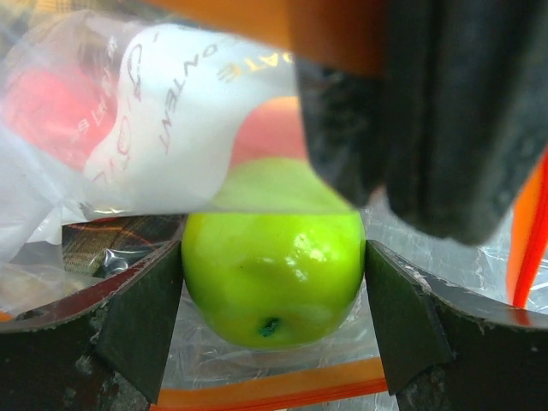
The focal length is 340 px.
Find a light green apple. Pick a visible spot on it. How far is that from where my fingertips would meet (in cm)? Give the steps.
Where the fingertips would meet: at (273, 248), depth ≈ 14.9 cm
Light green apple: at (272, 280), depth ≈ 11.6 cm
Ahead = object depth - fingertip depth = 11.6 - 14.9 = -3.3 cm
Right of the fingertips ≈ 0.0 cm
Down from the fingertips ≈ 0.7 cm
Straight-line distance = √(ahead² + right² + down²) = √((-3.3)² + 0.0² + 0.7²) = 3.4 cm
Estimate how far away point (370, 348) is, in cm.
16.3
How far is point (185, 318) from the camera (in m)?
0.166
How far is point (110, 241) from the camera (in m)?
0.176
